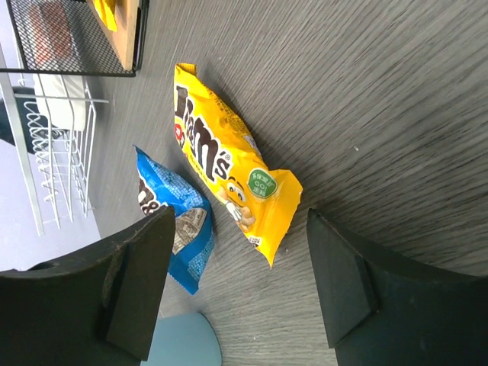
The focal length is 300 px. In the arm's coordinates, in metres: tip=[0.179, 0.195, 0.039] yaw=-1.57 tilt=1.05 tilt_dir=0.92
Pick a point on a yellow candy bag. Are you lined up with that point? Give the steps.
Yellow candy bag: pixel (261, 197)
Going straight down, the gripper lands at: (255, 213)
Error right in the image ≈ 0.005 m
Error up in the image ≈ 0.011 m
Image right, in the arm's axes = (cos(yaw), sin(yaw)) = (cos(-1.57), sin(-1.57)) = (0.001, -1.000)
Image up, in the arm's axes = (-sin(yaw), cos(yaw)) = (1.000, 0.001)
Move = error right * image right + error up * image up = 0.005 * (0.001, -1.000) + 0.011 * (1.000, 0.001) = (0.011, -0.005) m
Target = tip + move = (0.179, 0.195) + (0.011, -0.005) = (0.190, 0.190) m
Distance to move = sqrt(0.011^2 + (-0.005)^2) = 0.012 m
Lined up (within 0.02 m)? 0.012 < 0.02, so yes
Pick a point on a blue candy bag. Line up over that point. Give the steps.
Blue candy bag: pixel (162, 187)
Going straight down, the gripper lands at: (255, 213)
Error right in the image ≈ -0.111 m
Error up in the image ≈ -0.016 m, ignoring height (the point only appears above the landing spot because of the viewpoint)
Image right, in the arm's axes = (cos(yaw), sin(yaw)) = (cos(-1.57), sin(-1.57)) = (0.001, -1.000)
Image up, in the arm's axes = (-sin(yaw), cos(yaw)) = (1.000, 0.001)
Move = error right * image right + error up * image up = -0.111 * (0.001, -1.000) + (-0.016) * (1.000, 0.001) = (-0.016, 0.111) m
Target = tip + move = (0.179, 0.195) + (-0.016, 0.111) = (0.163, 0.306) m
Distance to move = sqrt((-0.016)^2 + 0.111^2) = 0.112 m
Lined up before moving (within 0.02 m)? 0.112 >= 0.02, so no
